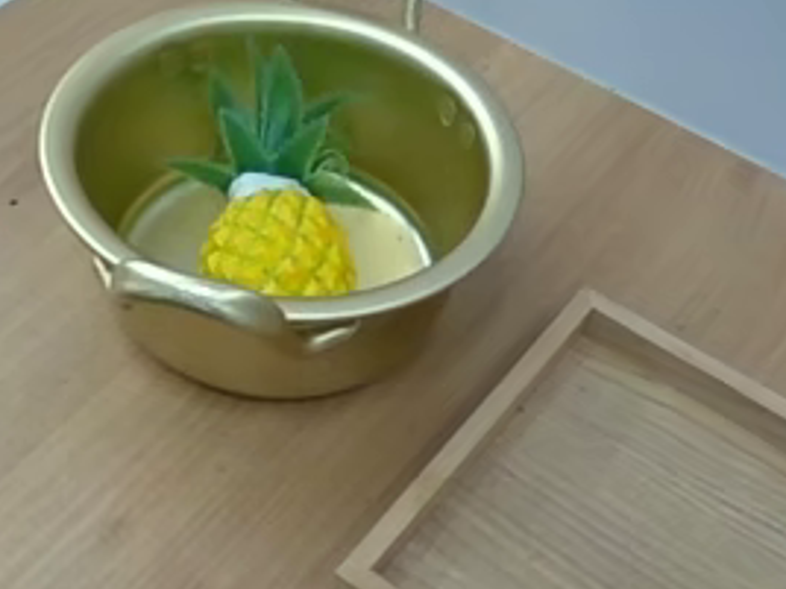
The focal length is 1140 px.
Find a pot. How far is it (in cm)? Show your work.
Pixel: (429, 139)
Opposite edges: (195, 8), (397, 365)
Size in pixels = √((397 − 195)² + (365 − 8)²) = 410 px
Actual size ≈ 15.8 cm
Depth = focal length × actual size / size in pixels = 1140 × 15.8 / 410 = 43.9 cm
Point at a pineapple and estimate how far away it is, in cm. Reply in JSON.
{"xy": [274, 241], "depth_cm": 38.0}
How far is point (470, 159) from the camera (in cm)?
42.3
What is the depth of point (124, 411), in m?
0.404
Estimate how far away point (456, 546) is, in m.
0.375
